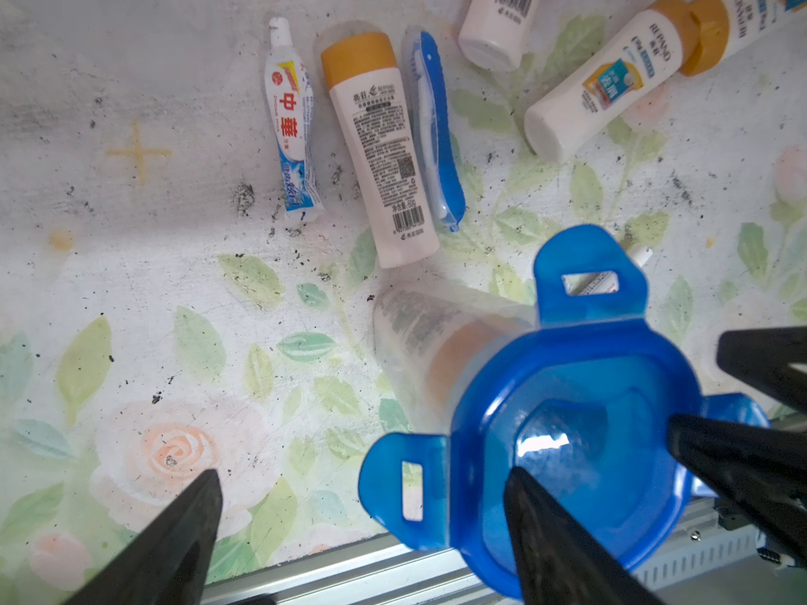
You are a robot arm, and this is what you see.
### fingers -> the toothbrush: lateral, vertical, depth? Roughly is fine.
Head 4 centimetres to the right, 8 centimetres up and 16 centimetres forward.

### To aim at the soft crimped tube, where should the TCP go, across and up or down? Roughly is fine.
4 centimetres to the left and 8 centimetres up, roughly.

